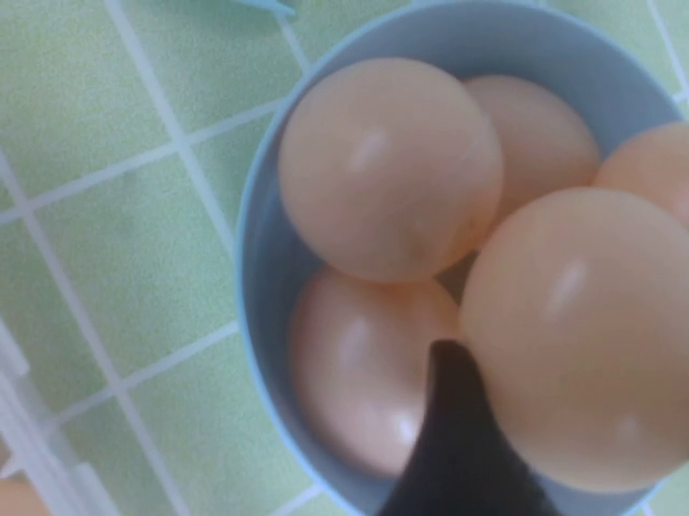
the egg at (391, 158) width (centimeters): 4.1
